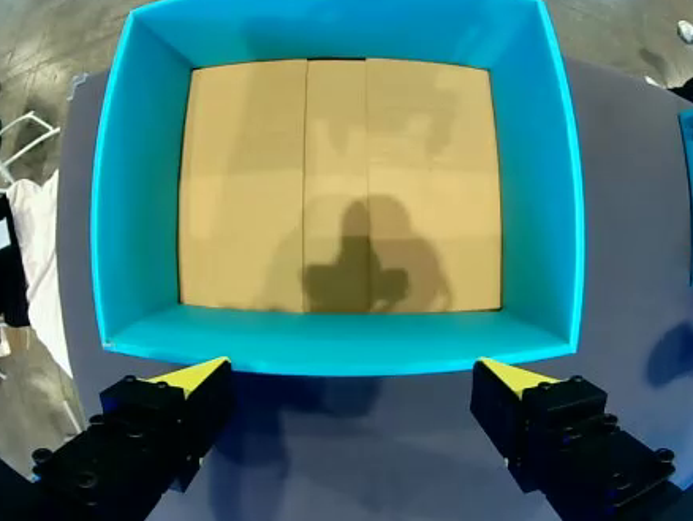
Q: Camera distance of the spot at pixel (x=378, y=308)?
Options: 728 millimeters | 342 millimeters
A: 342 millimeters
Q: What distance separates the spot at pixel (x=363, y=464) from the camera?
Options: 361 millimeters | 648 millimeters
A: 361 millimeters
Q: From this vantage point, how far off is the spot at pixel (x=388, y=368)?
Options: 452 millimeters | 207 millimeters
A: 207 millimeters
